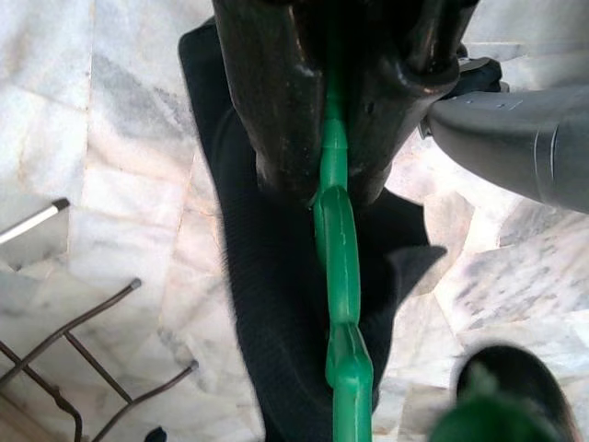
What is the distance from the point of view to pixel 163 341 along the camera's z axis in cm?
121.0

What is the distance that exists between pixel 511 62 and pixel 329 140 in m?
0.836

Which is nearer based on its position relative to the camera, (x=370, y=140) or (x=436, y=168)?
(x=370, y=140)

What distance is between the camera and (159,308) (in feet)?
3.674

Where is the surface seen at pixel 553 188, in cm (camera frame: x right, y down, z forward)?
(17.5, -2.6, 24.6)

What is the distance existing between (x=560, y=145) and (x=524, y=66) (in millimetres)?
624

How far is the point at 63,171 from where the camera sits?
2.868ft

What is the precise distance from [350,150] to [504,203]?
37.67 inches

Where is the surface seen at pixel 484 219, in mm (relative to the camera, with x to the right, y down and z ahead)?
(471, -19, 909)

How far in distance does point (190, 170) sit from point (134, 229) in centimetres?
24.3

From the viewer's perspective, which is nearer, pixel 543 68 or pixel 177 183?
pixel 543 68

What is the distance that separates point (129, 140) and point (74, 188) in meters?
0.209

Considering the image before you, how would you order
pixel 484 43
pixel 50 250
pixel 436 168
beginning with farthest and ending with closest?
pixel 50 250 > pixel 436 168 > pixel 484 43

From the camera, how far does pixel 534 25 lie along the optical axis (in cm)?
68.1

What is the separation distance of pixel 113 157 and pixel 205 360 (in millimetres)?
755

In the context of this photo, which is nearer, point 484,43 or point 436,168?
point 484,43

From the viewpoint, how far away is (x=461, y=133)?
318mm

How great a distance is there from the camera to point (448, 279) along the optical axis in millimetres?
1023

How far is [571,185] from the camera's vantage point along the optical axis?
232 mm

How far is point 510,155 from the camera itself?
0.886ft

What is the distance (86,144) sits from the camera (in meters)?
0.835

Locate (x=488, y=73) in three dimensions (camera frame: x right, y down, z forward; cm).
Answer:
(17.8, -14.2, 33.6)

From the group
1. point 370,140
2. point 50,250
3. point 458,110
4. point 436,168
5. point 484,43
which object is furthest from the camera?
point 50,250
